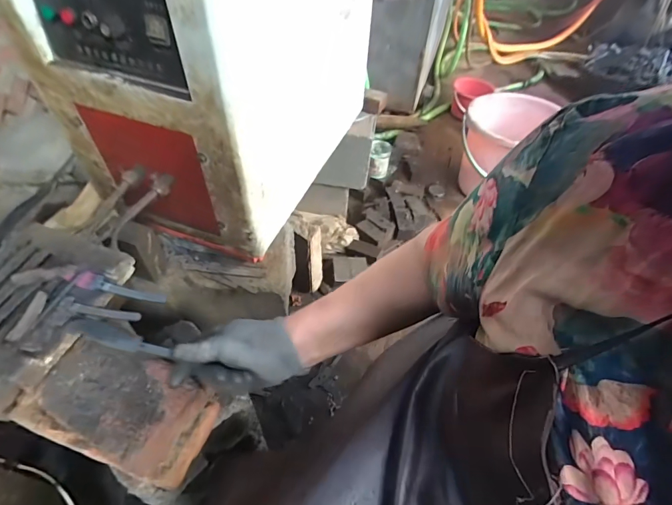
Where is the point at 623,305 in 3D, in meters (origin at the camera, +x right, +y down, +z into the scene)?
(0.155, 0.028, 0.203)

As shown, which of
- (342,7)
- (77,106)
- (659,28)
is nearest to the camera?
(77,106)

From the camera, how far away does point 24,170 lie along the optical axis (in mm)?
1125

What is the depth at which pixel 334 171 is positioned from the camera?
3.435 feet

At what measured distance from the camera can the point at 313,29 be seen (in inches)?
44.16

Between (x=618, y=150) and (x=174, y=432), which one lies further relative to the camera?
(x=174, y=432)

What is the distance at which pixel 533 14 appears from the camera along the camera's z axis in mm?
1896

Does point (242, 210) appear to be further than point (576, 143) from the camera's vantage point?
Yes

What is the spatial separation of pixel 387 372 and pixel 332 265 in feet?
2.06

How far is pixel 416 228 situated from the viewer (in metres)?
1.24

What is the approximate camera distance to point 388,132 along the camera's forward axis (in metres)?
1.56

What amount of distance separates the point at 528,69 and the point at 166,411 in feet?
7.29

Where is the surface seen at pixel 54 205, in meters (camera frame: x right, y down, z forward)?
(-0.866, -0.145, 1.165)

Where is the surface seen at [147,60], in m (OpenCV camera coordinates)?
(-0.233, -0.236, 0.467)

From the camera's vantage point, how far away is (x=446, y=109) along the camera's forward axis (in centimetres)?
184.7

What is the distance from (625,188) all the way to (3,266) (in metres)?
0.62

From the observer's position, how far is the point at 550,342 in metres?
0.23

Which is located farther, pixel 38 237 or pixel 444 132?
pixel 444 132

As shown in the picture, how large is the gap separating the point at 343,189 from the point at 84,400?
90.5 cm

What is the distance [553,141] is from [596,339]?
12.0cm

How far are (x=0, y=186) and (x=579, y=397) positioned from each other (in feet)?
4.67

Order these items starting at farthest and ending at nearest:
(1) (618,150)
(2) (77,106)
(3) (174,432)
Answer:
(2) (77,106)
(3) (174,432)
(1) (618,150)

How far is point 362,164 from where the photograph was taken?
42.07 inches
